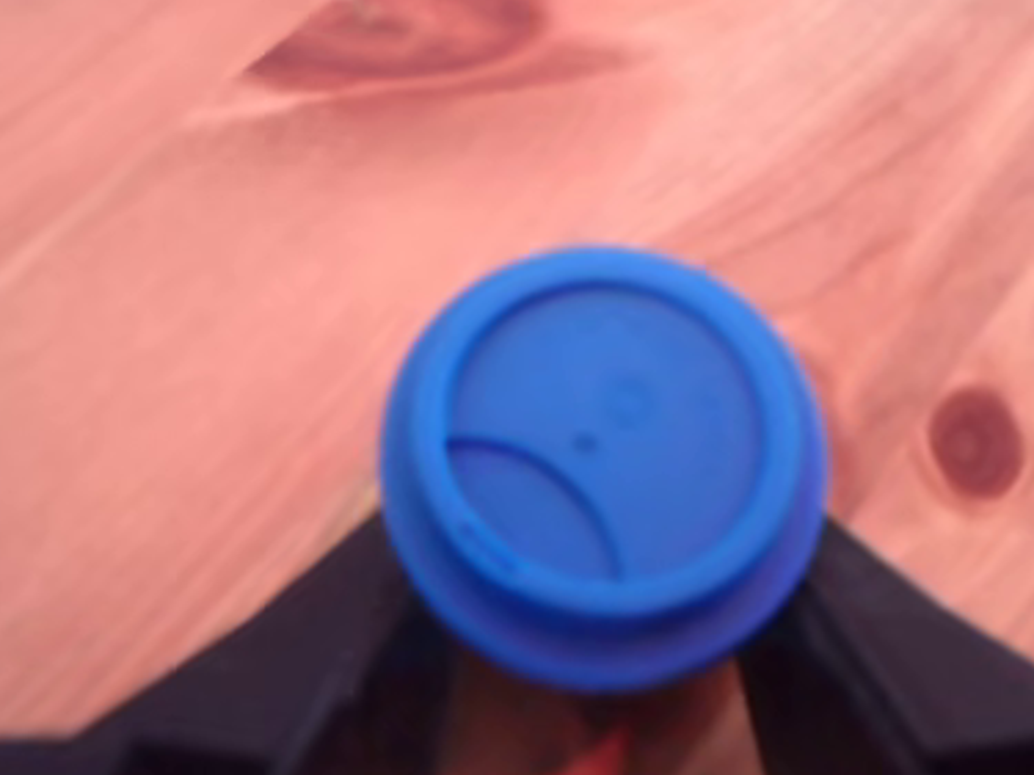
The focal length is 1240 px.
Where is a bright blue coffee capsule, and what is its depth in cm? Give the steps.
Position in the image: (605, 464)
Edges: (444, 310), (758, 624)
Size in the image = sqrt((758 - 444)^2 + (624 - 310)^2) = 444 px
True size ≈ 3.4 cm
Depth = focal length * true size / size in the image = 1240 * 3.4 / 444 = 9.5 cm
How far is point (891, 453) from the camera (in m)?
0.14
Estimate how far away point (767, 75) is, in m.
0.17
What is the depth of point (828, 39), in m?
0.17
